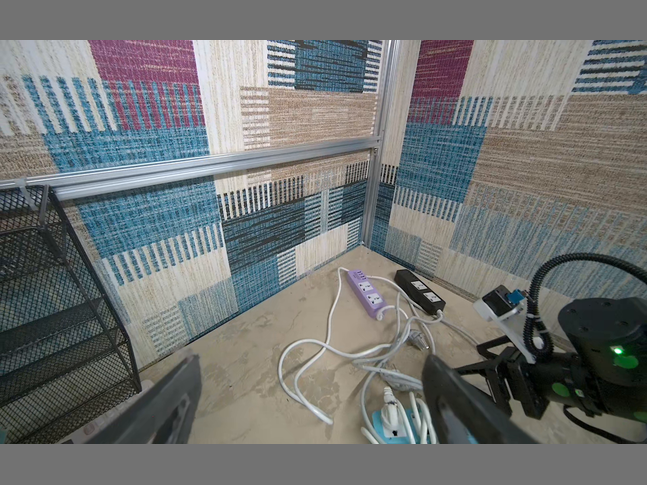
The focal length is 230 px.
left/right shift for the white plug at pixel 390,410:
Right by 12.8 centimeters.
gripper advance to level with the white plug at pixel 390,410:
14.8 centimeters.
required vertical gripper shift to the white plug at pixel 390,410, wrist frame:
Down by 32.0 centimeters.
